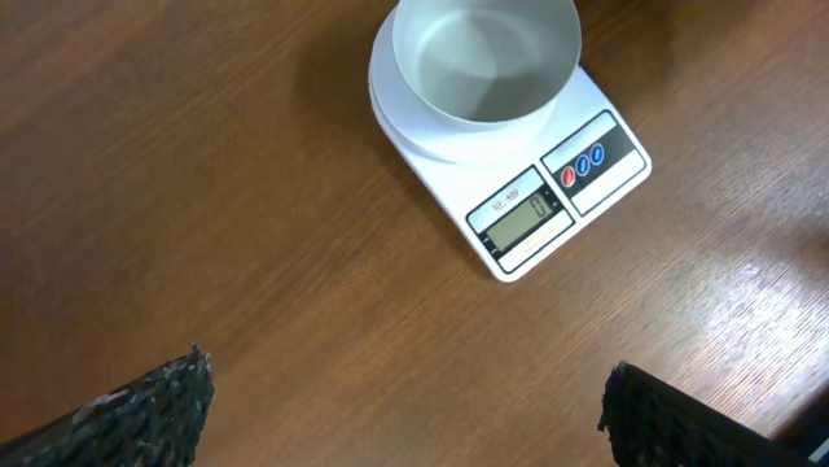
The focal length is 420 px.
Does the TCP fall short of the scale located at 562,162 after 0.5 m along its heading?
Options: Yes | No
No
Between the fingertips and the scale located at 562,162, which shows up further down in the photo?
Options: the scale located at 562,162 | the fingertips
the fingertips
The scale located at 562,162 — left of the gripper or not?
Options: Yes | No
No
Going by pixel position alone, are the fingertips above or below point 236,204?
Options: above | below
below
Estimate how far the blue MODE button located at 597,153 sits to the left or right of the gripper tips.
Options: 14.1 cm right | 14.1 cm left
14.1 cm right
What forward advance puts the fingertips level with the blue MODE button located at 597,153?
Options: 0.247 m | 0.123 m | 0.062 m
0.247 m
